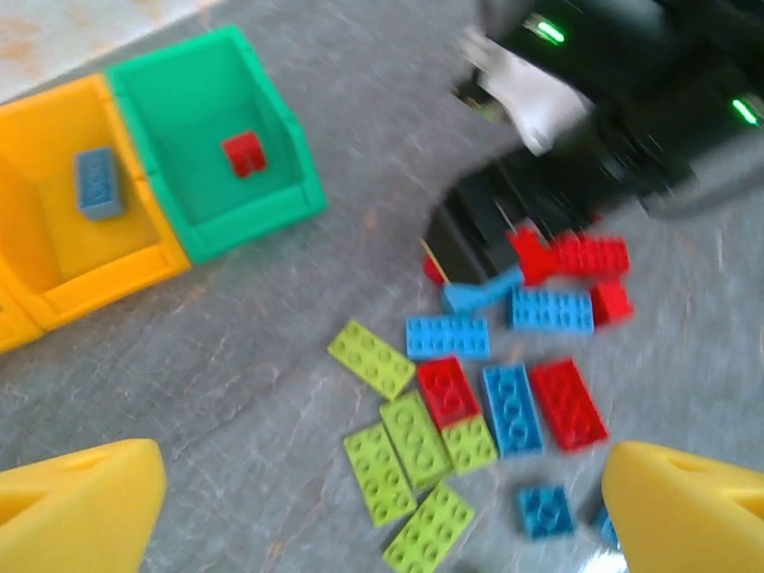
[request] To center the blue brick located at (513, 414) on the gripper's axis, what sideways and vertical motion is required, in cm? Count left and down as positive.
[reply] (-9.7, 16.1)
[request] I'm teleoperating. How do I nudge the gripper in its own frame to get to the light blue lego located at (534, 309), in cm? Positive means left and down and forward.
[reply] (-12.1, 10.7, 26.2)
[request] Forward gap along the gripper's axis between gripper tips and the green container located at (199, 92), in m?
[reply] 0.405
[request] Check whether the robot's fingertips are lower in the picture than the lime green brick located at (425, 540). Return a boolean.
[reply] false
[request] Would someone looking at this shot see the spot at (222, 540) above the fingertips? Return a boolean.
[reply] false
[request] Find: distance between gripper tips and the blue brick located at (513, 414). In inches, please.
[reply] 10.8
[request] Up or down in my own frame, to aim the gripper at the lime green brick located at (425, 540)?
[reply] down
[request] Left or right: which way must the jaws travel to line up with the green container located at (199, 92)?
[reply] left
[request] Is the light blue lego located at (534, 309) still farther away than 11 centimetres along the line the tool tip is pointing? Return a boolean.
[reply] true
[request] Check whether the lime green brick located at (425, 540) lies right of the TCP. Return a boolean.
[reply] true
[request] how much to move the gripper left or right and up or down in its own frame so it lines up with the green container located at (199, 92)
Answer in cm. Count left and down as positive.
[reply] (17.4, -4.6)
